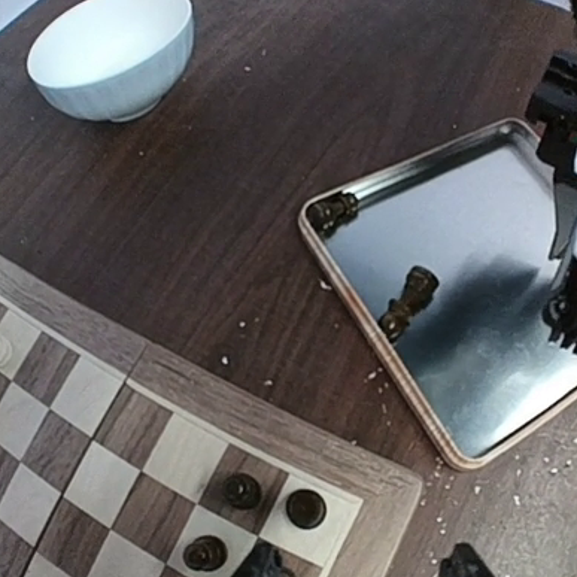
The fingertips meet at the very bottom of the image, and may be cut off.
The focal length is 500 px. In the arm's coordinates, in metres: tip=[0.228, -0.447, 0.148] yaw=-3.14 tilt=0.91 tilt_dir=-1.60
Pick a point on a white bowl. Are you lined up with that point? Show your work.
White bowl: pixel (111, 57)
Where the gripper would land if lowered vertically: (351, 558)
Error right in the picture ≈ -0.187 m
Error up in the picture ≈ 0.314 m
Picture right, in the arm's axes = (cos(yaw), sin(yaw)) = (cos(-3.14), sin(-3.14)) = (-1.000, -0.002)
Picture up, in the arm's axes = (-sin(yaw), cos(yaw)) = (0.002, -1.000)
Move = error right * picture right + error up * picture up = -0.187 * (-1.000, -0.002) + 0.314 * (0.002, -1.000) = (0.188, -0.314) m
Target = tip + move = (0.228, -0.447) + (0.188, -0.314) = (0.416, -0.761) m
Length of the move = sqrt(0.188^2 + (-0.314)^2) = 0.366 m
Lined up (within 0.02 m)? 0.366 >= 0.02, so no
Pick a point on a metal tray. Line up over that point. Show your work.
Metal tray: pixel (461, 210)
Where the gripper would land if lowered vertically: (351, 558)
Error right in the picture ≈ 0.063 m
Error up in the picture ≈ 0.193 m
Picture right, in the arm's axes = (cos(yaw), sin(yaw)) = (cos(-3.14), sin(-3.14)) = (-1.000, -0.002)
Picture up, in the arm's axes = (-sin(yaw), cos(yaw)) = (0.002, -1.000)
Move = error right * picture right + error up * picture up = 0.063 * (-1.000, -0.002) + 0.193 * (0.002, -1.000) = (-0.063, -0.193) m
Target = tip + move = (0.228, -0.447) + (-0.063, -0.193) = (0.165, -0.640) m
Length of the move = sqrt((-0.063)^2 + (-0.193)^2) = 0.203 m
Lined up before the move (within 0.02 m)? 0.203 >= 0.02, so no
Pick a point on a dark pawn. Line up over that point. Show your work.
Dark pawn: pixel (306, 509)
Where the gripper would land if lowered vertically: (351, 558)
Error right in the picture ≈ -0.019 m
Error up in the picture ≈ 0.020 m
Picture right, in the arm's axes = (cos(yaw), sin(yaw)) = (cos(-3.14), sin(-3.14)) = (-1.000, -0.002)
Picture up, in the arm's axes = (-sin(yaw), cos(yaw)) = (0.002, -1.000)
Move = error right * picture right + error up * picture up = -0.019 * (-1.000, -0.002) + 0.020 * (0.002, -1.000) = (0.019, -0.020) m
Target = tip + move = (0.228, -0.447) + (0.019, -0.020) = (0.247, -0.467) m
Length of the move = sqrt(0.019^2 + (-0.020)^2) = 0.028 m
Lined up before the move (within 0.02 m)? 0.028 >= 0.02, so no
